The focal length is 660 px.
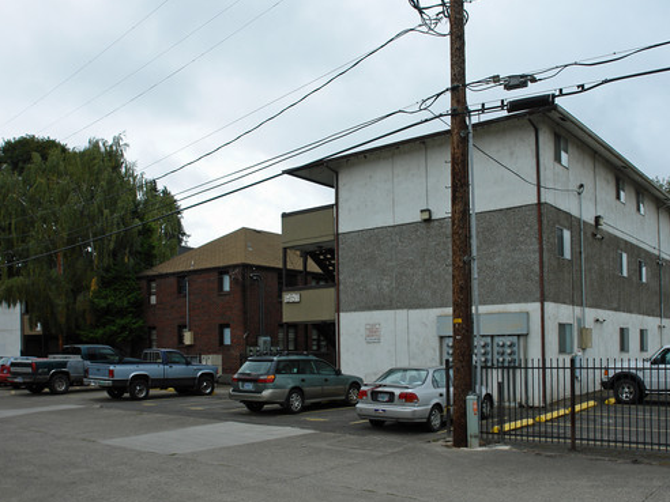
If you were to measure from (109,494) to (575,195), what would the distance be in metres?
17.6

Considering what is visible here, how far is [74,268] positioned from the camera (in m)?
40.0

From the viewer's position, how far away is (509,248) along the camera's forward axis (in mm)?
19869

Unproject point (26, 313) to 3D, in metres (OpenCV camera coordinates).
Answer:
(-20.30, 4.13, 44.52)

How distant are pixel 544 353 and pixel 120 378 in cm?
1444

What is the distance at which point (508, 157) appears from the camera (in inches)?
795

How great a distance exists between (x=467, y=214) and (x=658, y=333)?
21.8 m

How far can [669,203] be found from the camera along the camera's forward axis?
103 feet

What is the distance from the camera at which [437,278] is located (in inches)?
836

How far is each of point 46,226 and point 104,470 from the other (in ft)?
105

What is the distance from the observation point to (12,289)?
3946cm

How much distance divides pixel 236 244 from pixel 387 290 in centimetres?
1660

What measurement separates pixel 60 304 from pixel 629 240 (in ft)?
101

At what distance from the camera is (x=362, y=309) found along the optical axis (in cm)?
2318

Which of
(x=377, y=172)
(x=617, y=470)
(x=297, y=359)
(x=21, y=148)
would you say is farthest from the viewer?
(x=21, y=148)

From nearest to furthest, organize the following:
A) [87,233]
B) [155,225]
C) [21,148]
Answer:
[87,233], [155,225], [21,148]

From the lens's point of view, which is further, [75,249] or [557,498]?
[75,249]

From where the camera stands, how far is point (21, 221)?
39.7 m

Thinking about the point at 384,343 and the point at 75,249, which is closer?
the point at 384,343

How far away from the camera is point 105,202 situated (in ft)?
132

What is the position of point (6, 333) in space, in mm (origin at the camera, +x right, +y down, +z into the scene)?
(-22607, 5718, 46551)

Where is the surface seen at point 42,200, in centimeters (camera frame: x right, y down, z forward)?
(-1705, -295, 3945)

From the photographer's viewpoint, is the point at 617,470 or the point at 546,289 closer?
the point at 617,470
